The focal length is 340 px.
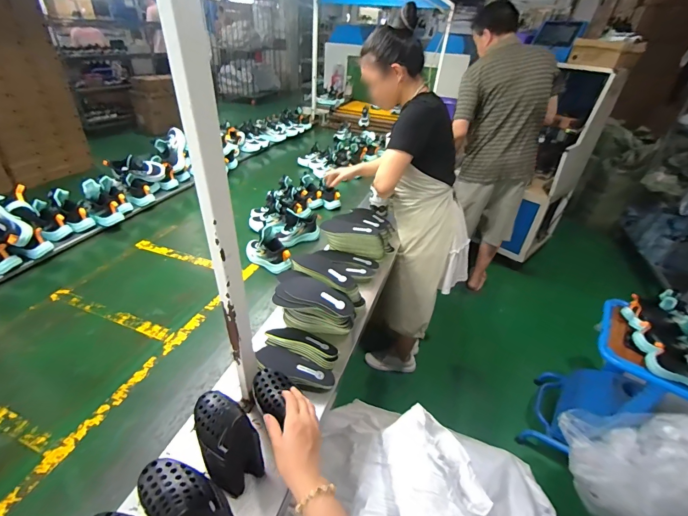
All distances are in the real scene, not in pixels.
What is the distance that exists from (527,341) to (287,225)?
4.812 feet

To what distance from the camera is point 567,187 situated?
2210 mm

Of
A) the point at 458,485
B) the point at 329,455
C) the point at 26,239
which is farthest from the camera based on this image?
the point at 26,239

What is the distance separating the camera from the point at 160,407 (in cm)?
68.1

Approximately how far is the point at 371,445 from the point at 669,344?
36.25 inches

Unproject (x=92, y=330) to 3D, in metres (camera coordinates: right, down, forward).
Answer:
(-0.627, 0.180, 0.826)

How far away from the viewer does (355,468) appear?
75.4 centimetres

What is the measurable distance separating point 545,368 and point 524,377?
11.2cm

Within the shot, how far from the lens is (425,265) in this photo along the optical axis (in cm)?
123.7

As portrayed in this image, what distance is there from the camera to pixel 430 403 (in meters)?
1.400

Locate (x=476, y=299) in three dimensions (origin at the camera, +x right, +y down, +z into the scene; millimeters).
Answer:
(816, 260, 2120)

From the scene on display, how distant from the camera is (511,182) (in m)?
1.777

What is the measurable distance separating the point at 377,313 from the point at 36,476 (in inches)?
48.72

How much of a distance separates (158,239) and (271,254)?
0.445m

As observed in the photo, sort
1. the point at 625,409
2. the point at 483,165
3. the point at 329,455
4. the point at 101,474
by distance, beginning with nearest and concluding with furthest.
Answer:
the point at 101,474 < the point at 329,455 < the point at 625,409 < the point at 483,165

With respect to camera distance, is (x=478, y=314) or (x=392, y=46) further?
(x=478, y=314)

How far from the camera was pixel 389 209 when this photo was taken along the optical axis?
1419 mm

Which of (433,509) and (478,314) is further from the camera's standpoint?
(478,314)

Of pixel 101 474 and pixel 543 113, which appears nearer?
pixel 101 474

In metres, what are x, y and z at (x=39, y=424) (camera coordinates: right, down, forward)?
(-0.584, 0.319, 0.626)

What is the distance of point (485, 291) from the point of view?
2.143 m

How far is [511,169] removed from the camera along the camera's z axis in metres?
1.750

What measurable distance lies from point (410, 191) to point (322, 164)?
0.760 metres
